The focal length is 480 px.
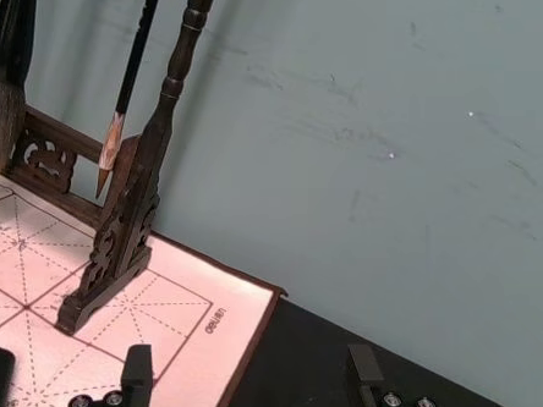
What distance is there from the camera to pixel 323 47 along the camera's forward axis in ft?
1.228

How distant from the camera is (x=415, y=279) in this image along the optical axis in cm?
41.1

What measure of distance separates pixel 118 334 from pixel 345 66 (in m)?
0.258

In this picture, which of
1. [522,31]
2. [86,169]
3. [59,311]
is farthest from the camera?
[86,169]

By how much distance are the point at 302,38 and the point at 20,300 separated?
0.280 metres

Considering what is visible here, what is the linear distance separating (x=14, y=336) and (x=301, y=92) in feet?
0.888

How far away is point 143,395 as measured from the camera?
142 millimetres

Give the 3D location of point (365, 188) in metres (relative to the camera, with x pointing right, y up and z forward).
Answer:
(0.075, 0.012, 0.398)

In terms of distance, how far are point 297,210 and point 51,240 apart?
205 millimetres

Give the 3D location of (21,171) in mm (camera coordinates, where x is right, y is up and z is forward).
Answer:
(-179, 23, 329)

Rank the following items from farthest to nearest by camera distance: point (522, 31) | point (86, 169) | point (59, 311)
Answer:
point (86, 169), point (522, 31), point (59, 311)

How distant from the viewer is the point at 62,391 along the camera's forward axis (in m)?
0.264

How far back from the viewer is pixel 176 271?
403 millimetres

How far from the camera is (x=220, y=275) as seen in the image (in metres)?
0.423

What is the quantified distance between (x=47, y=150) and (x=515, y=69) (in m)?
0.333

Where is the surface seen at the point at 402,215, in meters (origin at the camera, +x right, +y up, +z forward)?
(0.105, -0.010, 0.398)

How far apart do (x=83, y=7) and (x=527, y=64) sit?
34.9 centimetres

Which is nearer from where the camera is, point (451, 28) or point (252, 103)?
point (451, 28)

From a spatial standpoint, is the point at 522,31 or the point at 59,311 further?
the point at 522,31

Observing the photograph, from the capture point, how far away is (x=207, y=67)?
0.397m

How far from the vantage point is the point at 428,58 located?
36.2cm

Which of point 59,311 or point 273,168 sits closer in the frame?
point 59,311

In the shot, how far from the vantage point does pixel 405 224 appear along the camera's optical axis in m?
0.400
